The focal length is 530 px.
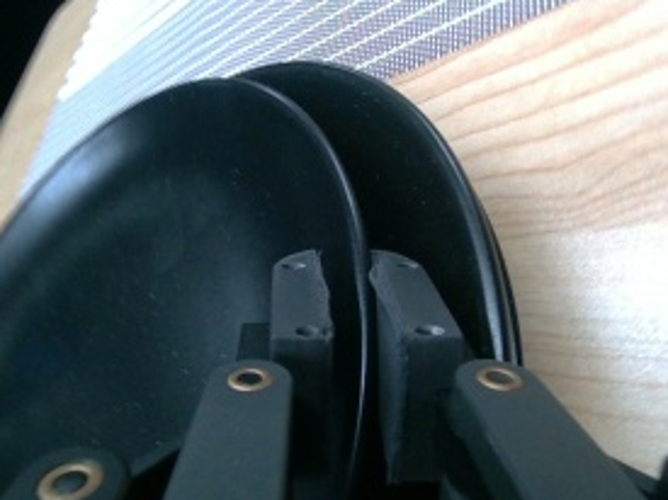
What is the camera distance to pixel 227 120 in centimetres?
16.4

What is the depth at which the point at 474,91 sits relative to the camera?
16.0 cm

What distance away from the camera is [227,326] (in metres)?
0.160

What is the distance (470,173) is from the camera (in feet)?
0.489

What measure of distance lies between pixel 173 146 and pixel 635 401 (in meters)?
0.152

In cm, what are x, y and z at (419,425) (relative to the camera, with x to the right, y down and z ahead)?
(1.2, 2.5, 7.6)

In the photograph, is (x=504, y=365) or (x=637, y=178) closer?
(x=504, y=365)

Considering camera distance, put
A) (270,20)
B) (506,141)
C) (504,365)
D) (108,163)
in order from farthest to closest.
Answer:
(270,20)
(108,163)
(506,141)
(504,365)

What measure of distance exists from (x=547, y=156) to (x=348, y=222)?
0.065 metres

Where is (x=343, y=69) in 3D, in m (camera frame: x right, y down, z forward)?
(0.002, -0.045, 0.134)

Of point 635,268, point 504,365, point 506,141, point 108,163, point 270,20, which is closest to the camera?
point 504,365

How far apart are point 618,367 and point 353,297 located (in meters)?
0.056

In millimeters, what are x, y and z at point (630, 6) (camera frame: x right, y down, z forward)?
(75, -62, 139)

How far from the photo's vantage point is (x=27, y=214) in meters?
0.210

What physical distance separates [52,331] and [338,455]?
0.530ft

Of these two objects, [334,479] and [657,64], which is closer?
[334,479]

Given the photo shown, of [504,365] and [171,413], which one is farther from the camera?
[171,413]

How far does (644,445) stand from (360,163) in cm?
7.8

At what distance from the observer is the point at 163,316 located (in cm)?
17.8

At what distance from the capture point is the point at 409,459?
0.253ft

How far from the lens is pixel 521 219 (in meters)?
0.133

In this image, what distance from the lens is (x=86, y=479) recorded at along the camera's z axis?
5.4cm
